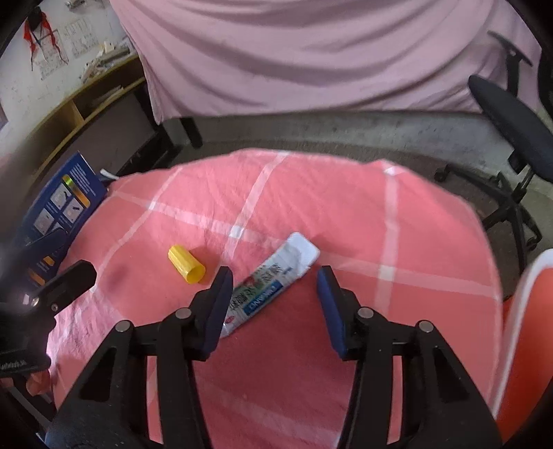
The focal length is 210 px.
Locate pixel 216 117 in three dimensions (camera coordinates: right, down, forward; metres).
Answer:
(-0.318, -0.582, 1.070)

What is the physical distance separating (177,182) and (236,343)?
0.541ft

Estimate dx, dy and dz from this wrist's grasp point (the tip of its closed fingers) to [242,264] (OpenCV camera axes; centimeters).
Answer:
(-2.0, -0.9, 0.3)

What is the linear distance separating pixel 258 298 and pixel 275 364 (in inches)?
1.54

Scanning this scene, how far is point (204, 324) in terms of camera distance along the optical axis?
73 millimetres

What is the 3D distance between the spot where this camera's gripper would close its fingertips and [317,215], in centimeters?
5.3

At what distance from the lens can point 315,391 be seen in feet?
0.247

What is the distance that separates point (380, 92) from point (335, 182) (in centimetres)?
72.2

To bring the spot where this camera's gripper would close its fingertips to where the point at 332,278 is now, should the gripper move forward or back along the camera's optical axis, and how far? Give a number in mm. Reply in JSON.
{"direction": "back", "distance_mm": 28}

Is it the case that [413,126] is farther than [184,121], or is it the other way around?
[184,121]

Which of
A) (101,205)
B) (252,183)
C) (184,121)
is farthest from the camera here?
(184,121)

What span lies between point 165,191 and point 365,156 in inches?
36.25

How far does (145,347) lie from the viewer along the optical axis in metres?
0.061

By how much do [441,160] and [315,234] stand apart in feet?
3.504

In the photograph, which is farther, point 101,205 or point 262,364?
point 101,205

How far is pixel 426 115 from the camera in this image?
655 millimetres

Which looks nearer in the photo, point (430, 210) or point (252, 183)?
point (430, 210)

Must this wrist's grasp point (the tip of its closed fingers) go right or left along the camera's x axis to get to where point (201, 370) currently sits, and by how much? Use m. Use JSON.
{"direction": "left", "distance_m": 0.041}

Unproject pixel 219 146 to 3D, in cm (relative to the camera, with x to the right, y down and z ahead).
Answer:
(-32.1, -44.6, 119.9)

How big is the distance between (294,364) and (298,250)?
0.068m

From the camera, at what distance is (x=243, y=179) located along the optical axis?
180 millimetres

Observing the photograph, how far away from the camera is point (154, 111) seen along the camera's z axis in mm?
844

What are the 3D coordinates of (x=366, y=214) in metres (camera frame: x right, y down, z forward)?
(0.065, -0.004, 0.137)

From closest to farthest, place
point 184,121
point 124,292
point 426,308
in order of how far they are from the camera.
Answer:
point 426,308 → point 124,292 → point 184,121

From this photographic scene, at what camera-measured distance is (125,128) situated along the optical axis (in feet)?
3.321

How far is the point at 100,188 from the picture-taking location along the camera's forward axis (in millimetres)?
214

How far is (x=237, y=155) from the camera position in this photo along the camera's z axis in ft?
0.697
